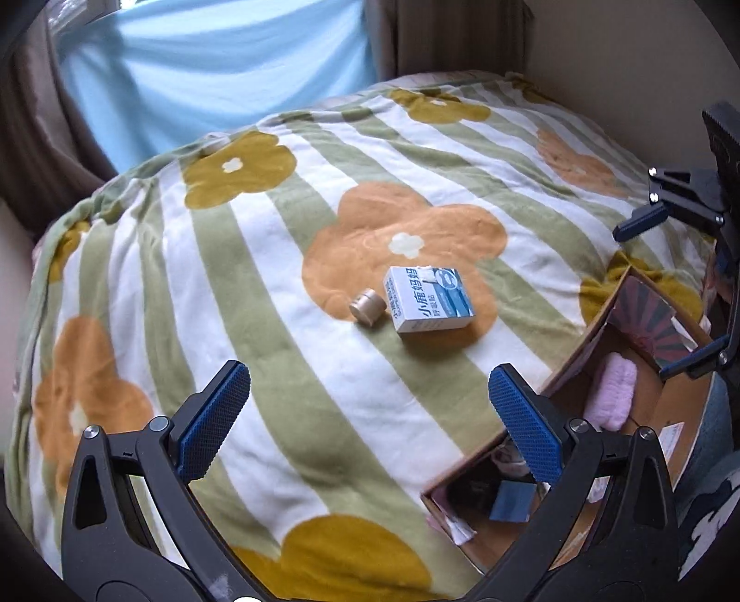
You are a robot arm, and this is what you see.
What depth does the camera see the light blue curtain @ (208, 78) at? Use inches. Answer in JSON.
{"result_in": 25.8}
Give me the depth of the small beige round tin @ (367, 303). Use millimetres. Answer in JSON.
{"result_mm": 300}
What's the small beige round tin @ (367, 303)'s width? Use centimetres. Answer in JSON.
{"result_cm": 3.6}
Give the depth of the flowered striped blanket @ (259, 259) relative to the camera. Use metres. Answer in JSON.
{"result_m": 0.380}
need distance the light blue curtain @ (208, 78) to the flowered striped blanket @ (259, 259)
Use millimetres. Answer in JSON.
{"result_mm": 805}
